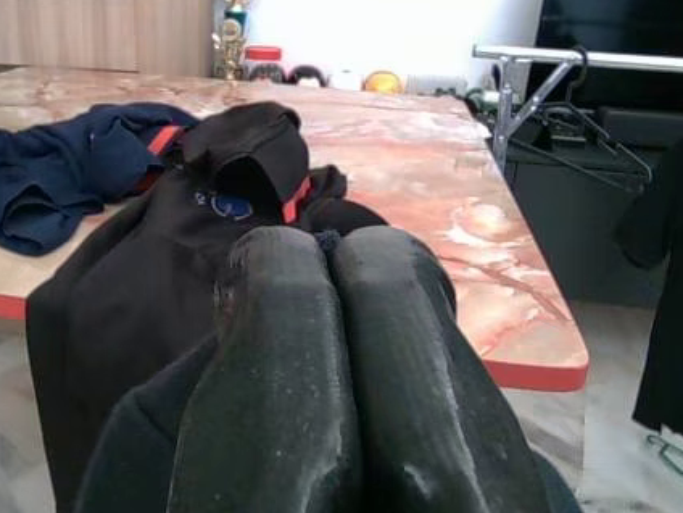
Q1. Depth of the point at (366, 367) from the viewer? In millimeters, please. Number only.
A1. 67

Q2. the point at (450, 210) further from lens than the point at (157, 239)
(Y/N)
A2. Y

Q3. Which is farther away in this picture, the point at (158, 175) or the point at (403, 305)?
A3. point at (158, 175)

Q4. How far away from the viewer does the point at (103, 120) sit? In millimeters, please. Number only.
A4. 589

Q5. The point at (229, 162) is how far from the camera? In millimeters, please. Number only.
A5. 473

